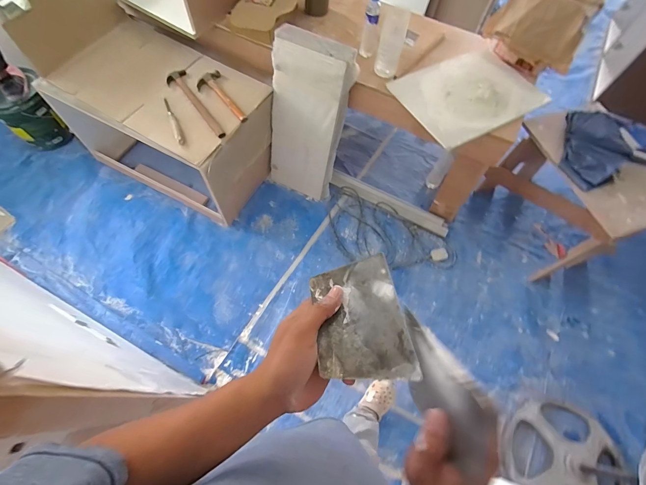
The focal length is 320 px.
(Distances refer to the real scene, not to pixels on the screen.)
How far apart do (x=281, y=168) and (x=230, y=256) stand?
1.810 ft

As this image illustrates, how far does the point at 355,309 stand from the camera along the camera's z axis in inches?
13.76

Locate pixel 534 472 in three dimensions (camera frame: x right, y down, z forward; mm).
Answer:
(855, 930, 1291)

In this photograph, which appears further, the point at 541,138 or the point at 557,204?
the point at 557,204

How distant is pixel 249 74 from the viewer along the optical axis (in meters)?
1.519

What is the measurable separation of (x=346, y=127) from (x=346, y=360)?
187.8cm

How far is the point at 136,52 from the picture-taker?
4.775 feet

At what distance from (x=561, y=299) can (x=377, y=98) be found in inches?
52.94

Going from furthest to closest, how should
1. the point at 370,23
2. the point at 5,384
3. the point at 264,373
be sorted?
the point at 370,23 → the point at 5,384 → the point at 264,373

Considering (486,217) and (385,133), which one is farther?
(385,133)

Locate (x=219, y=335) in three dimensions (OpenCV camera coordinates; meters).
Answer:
(-0.477, 0.430, 1.475)

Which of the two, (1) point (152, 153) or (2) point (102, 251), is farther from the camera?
(1) point (152, 153)

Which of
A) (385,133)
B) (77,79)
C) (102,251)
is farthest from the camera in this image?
(385,133)

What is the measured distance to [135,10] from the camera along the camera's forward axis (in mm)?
1642

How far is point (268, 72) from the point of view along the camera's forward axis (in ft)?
4.879

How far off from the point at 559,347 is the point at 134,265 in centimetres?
210.6

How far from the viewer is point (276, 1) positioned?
1.466 meters

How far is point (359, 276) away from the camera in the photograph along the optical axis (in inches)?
14.68

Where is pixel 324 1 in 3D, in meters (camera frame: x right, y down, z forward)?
(0.008, -1.127, 1.491)

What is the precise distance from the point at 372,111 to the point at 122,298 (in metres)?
1.443

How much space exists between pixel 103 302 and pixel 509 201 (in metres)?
2.172

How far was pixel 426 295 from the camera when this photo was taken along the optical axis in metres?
1.586

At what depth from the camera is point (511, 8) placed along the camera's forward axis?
123.5cm
